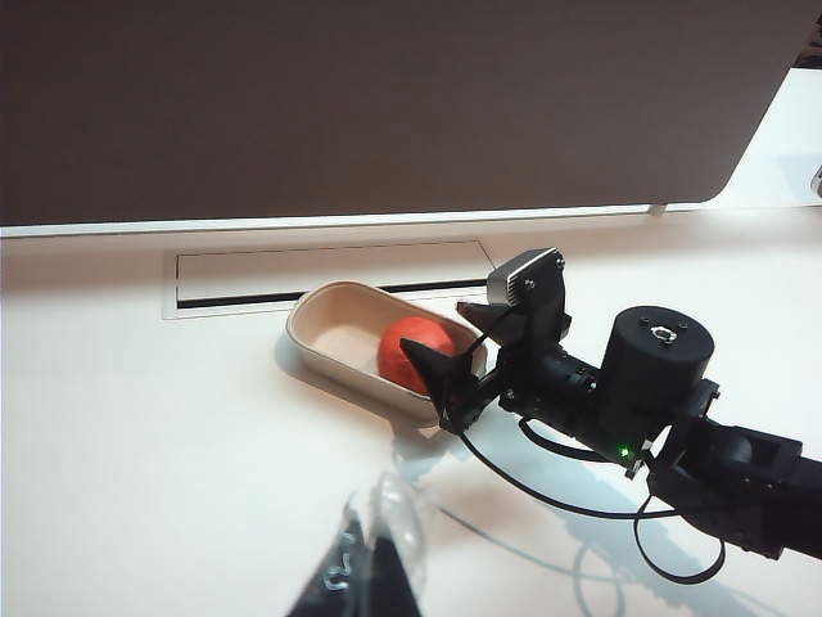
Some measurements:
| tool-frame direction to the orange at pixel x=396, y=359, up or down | down |
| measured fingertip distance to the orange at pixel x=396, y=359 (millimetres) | 431 |
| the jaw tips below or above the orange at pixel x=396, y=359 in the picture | below |
